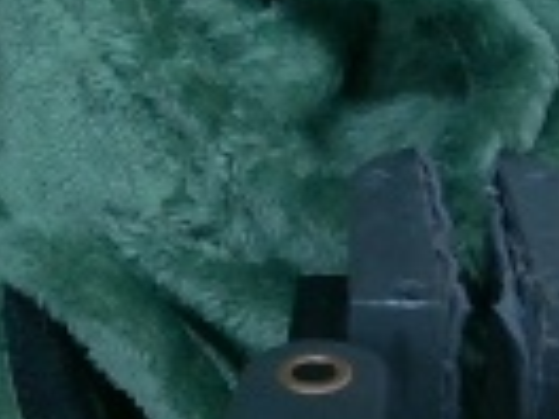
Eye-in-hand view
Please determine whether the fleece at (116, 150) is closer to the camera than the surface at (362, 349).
no
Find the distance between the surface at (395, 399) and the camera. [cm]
8.0 centimeters
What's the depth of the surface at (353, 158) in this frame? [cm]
12.3 centimeters
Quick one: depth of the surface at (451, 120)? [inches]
4.6 inches
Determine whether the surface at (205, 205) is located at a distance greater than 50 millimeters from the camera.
yes
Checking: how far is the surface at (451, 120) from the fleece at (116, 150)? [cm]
4.4 centimeters
